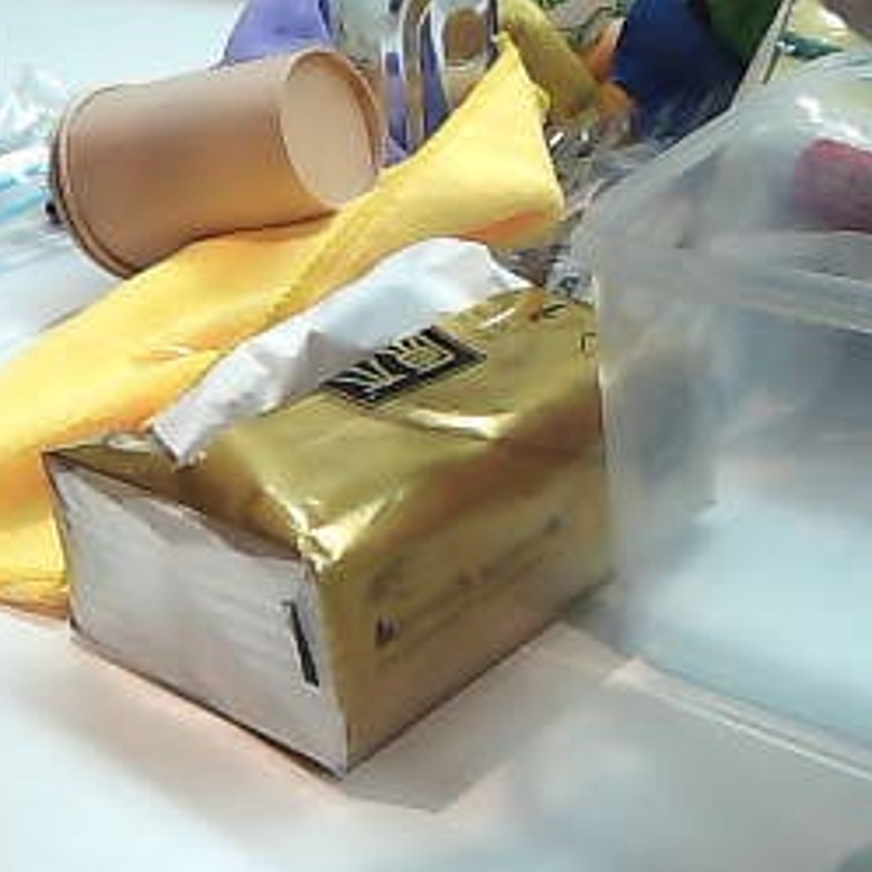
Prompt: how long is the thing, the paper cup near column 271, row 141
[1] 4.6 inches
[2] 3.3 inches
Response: [1]

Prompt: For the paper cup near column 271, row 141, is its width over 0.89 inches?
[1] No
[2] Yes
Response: [2]

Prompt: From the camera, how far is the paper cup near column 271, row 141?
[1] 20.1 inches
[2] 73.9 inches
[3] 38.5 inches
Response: [1]

